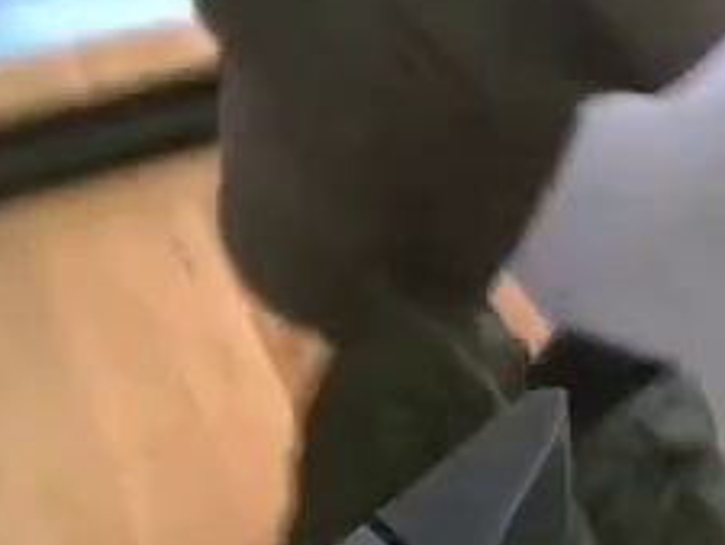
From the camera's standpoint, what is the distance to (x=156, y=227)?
0.714 m

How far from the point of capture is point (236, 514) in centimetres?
53.0

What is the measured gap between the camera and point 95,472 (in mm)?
563

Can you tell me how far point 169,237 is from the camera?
2.309 feet

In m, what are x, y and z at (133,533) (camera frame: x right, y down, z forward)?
(-0.102, 0.123, 0.531)

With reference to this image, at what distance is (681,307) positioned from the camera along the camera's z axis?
1.692 meters

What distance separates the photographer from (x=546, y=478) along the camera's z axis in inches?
3.32

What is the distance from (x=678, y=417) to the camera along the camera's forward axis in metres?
0.281

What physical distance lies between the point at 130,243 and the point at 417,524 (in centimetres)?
64.4

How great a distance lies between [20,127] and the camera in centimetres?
80.3

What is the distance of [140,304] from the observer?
2.158 ft

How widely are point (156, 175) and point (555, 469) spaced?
2.276 feet

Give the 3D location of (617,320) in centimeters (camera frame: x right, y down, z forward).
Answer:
(42.4, 8.1, 169.6)

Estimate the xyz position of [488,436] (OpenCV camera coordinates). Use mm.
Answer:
(11, 14, 91)

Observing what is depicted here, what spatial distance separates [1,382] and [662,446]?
1.444 feet
